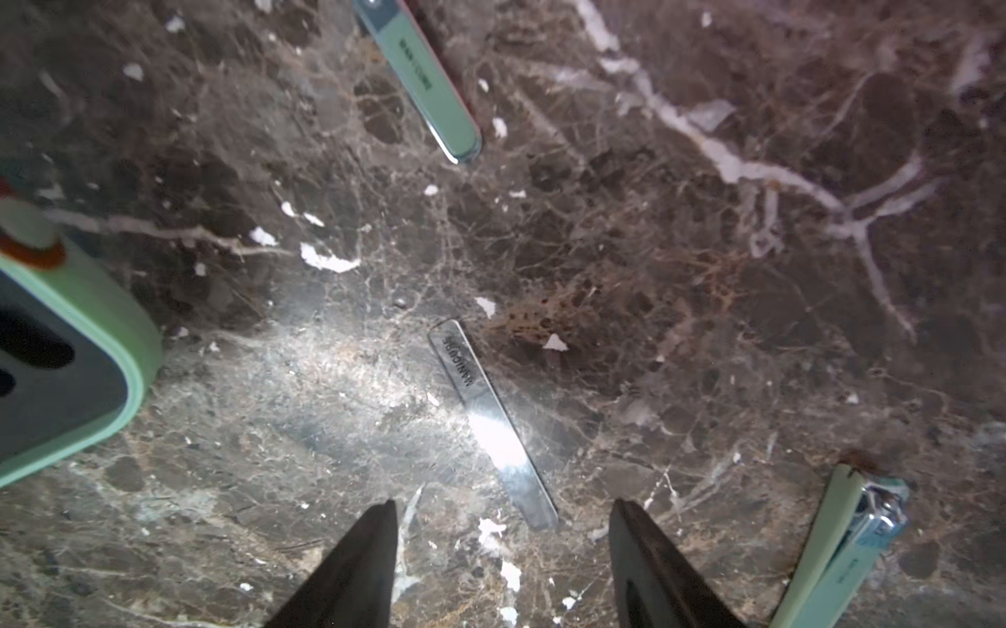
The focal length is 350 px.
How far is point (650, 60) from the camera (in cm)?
10.8
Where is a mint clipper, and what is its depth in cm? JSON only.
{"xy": [432, 88], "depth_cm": 10.6}
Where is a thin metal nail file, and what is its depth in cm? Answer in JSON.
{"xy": [492, 423], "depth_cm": 13.7}
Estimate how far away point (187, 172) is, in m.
0.12
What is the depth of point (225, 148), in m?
0.12
